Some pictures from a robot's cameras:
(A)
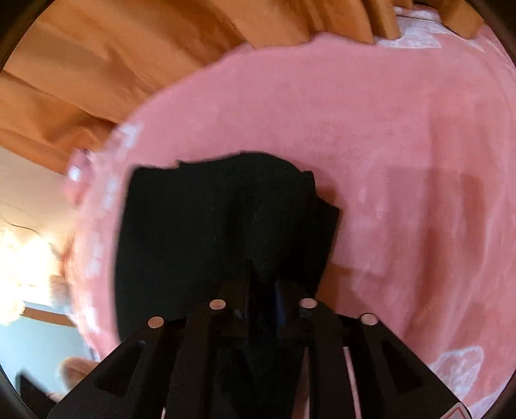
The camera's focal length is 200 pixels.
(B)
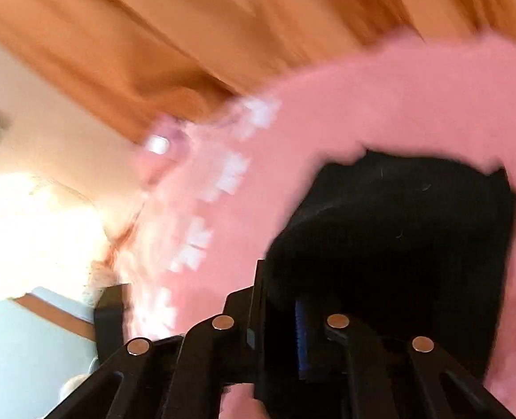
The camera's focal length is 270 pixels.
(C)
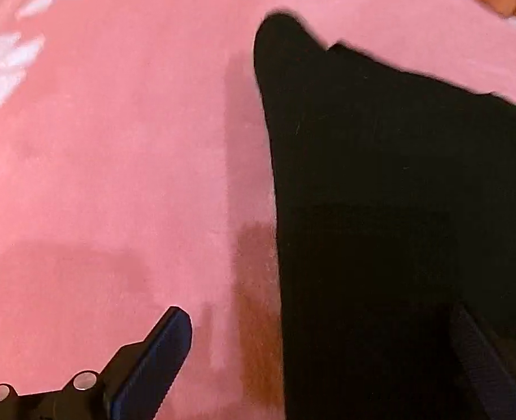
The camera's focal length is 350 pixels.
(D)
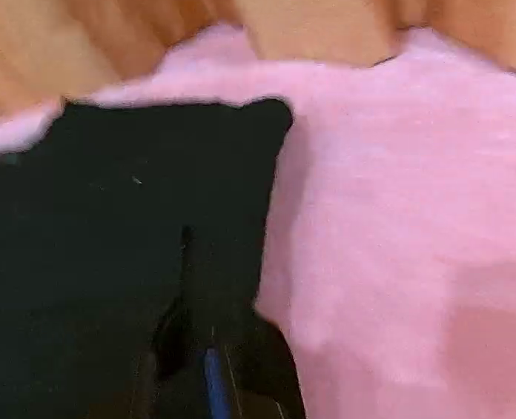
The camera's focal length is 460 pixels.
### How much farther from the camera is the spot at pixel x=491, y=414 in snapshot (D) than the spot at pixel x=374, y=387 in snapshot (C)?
3.6 cm.

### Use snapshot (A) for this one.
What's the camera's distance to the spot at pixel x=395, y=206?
11.5 cm.

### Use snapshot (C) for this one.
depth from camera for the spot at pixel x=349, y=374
10.9 cm.

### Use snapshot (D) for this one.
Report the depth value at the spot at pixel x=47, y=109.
31.8 cm.

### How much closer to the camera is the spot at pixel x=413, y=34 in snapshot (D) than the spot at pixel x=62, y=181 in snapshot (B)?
42.4 cm.

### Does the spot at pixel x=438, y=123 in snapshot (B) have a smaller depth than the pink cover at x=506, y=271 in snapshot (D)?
No.

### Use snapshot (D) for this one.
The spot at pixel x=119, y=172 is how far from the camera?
23.5 cm.

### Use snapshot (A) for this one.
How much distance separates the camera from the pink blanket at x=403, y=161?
11.8 cm.

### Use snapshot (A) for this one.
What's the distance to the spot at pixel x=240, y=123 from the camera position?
20.6 cm.

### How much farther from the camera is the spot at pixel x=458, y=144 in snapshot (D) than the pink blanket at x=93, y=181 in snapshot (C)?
5.2 cm.

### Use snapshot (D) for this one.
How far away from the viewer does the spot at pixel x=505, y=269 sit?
17.3 cm.

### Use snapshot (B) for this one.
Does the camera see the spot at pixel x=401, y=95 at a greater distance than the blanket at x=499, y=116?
Yes.

